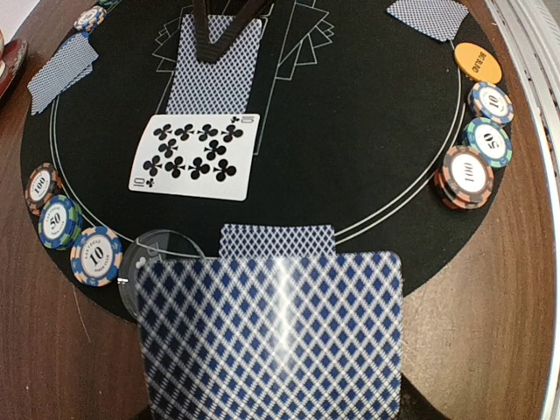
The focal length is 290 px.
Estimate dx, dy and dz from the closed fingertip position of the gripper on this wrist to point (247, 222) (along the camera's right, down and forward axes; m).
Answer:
(-0.025, -0.051, 0.080)

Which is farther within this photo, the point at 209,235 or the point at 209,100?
the point at 209,100

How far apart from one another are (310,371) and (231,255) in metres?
0.115

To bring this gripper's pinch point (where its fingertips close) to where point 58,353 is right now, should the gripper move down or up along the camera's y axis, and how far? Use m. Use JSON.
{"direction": "down", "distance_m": 0.049}

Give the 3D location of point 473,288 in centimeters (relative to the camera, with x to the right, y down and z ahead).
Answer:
(11.9, 4.4, 15.9)

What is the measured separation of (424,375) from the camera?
14.8 centimetres

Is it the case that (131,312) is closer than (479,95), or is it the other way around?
(131,312)

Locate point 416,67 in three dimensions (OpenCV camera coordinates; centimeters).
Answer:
(10.2, -12.0, 19.8)

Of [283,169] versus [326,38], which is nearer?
[283,169]

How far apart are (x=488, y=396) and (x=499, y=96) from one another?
0.222 metres

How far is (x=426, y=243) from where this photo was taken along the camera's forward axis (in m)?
0.165

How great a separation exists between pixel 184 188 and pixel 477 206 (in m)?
0.187

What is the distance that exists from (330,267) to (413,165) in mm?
143

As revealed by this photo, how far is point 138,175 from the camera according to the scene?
18.3 cm

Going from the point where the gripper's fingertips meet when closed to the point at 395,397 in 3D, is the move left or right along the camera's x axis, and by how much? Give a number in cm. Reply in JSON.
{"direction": "right", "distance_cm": 2.6}

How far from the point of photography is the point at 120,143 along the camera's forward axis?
194 mm

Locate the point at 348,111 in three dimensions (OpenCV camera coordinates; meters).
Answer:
(0.042, -0.073, 0.189)

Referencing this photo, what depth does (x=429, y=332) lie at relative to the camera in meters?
0.154

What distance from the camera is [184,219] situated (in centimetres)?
17.6

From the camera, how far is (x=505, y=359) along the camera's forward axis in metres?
0.145

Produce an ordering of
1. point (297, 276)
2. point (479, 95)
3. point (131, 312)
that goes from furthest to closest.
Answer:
point (479, 95)
point (131, 312)
point (297, 276)

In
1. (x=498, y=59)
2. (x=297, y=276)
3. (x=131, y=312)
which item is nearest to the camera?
(x=297, y=276)

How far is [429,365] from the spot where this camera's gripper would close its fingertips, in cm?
10.8

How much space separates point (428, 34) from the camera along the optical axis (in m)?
0.206

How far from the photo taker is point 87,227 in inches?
7.05

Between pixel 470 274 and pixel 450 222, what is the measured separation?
0.036 m

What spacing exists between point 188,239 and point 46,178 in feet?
0.464
